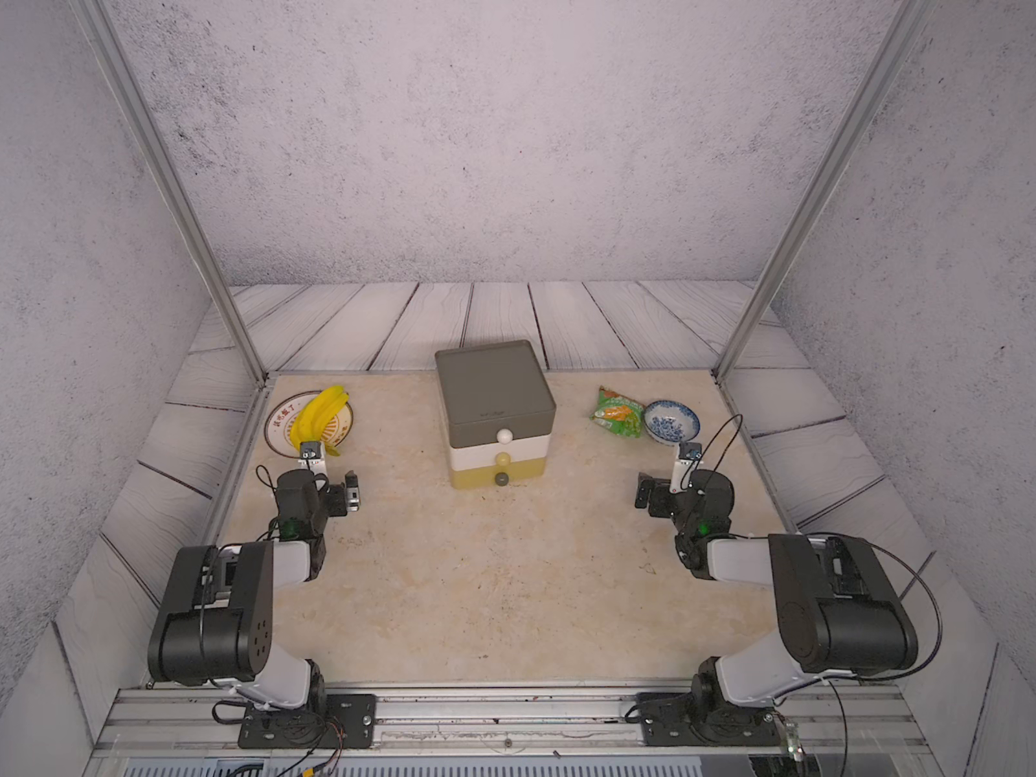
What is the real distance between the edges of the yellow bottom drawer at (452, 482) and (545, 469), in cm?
19.5
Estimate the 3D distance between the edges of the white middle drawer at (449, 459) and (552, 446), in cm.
20.1
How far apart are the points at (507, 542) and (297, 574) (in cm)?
42.3
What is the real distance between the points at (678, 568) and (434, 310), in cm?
73.6
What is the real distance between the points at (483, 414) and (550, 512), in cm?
26.6
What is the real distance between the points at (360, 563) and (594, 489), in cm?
49.4
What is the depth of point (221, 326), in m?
1.121
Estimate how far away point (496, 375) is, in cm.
93.9
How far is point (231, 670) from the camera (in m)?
0.448
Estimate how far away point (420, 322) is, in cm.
116.0
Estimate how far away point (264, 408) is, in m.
1.196
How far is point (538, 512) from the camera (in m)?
0.989
